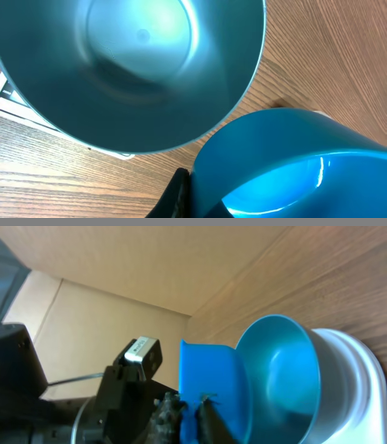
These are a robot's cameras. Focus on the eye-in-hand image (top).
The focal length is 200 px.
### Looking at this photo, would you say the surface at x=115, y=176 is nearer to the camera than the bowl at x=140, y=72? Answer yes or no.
No.

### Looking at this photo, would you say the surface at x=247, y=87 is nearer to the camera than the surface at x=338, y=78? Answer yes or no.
Yes.

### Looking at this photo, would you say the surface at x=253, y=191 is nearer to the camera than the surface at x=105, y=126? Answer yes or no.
Yes.

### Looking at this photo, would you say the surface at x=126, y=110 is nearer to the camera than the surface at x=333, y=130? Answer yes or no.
No.

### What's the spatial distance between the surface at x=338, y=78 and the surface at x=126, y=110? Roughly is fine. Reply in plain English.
They're about 0.39 meters apart.

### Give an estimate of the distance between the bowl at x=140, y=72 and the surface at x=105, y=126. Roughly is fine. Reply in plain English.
It comes to 0.06 meters.

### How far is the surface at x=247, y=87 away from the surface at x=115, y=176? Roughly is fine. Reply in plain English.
Close to 0.22 meters.

